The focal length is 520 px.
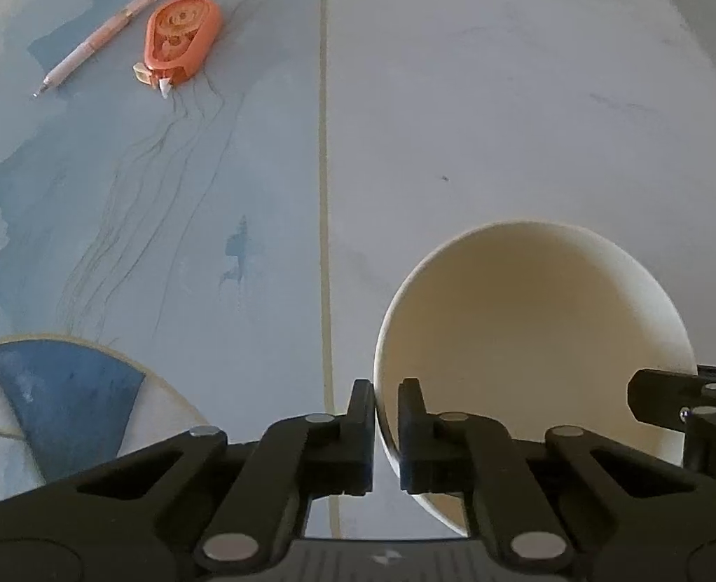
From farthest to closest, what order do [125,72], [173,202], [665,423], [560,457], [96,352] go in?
1. [125,72]
2. [173,202]
3. [96,352]
4. [665,423]
5. [560,457]

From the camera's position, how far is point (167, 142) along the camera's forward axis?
0.273 metres

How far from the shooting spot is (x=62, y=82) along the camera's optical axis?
11.70 inches

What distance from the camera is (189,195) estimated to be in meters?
0.258

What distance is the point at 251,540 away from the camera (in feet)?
0.205

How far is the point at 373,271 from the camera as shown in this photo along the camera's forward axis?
0.242m

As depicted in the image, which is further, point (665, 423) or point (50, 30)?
point (50, 30)

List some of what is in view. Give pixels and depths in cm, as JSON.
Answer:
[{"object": "cream bowl", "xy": [530, 332], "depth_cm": 18.0}, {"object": "pink pen", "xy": [107, 37], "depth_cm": 31.1}, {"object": "counter", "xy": [495, 80], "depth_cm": 29.9}, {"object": "orange tape dispenser", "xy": [181, 38], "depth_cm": 29.3}]

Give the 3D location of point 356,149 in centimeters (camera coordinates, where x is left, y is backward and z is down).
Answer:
(0.1, -27.2, -7.5)

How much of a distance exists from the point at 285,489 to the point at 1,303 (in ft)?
0.769

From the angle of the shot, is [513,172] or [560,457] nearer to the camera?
[560,457]

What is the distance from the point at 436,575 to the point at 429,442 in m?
0.050

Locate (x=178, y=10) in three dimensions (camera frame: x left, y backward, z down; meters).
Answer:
(0.125, -0.305, -0.188)

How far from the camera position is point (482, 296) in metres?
0.176

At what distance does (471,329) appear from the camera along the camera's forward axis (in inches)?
6.96

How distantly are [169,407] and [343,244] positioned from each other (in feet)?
0.359

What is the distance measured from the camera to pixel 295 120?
28.0cm

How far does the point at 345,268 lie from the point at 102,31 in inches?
10.00
